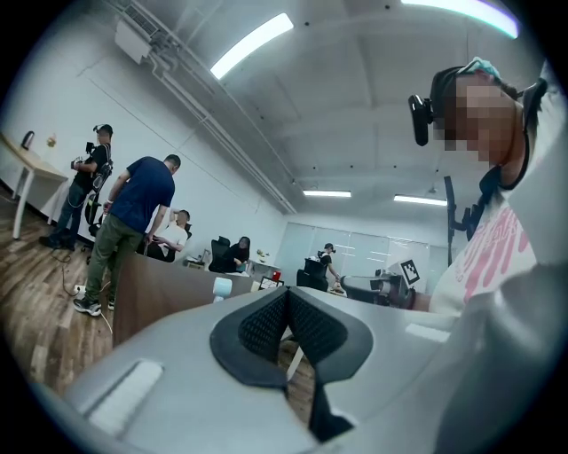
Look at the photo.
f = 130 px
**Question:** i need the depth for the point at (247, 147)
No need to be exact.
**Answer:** 3.0 m

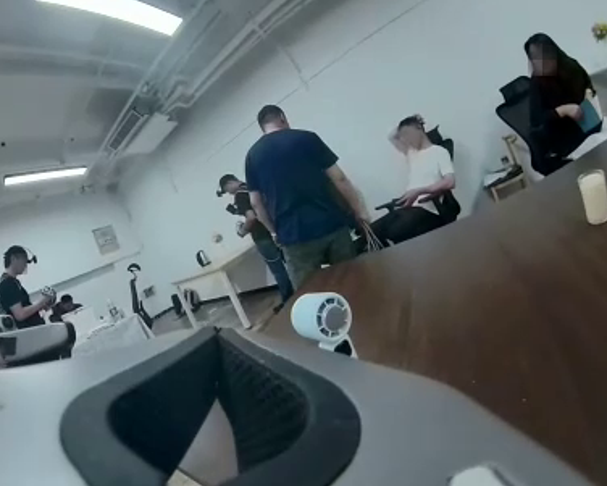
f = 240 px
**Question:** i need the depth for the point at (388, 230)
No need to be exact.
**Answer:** 2.0 m

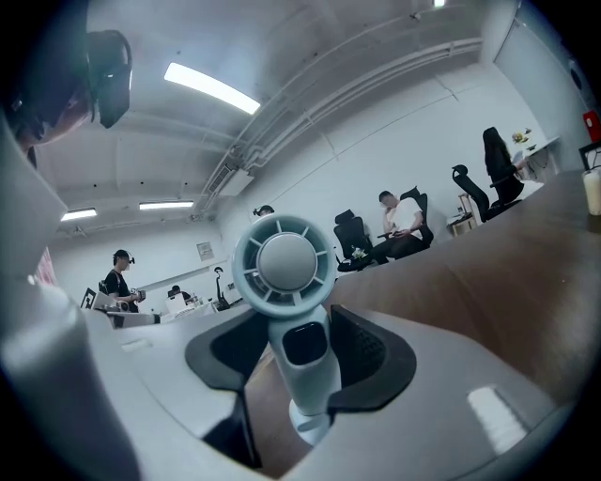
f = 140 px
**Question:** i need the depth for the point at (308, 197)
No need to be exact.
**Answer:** 2.7 m

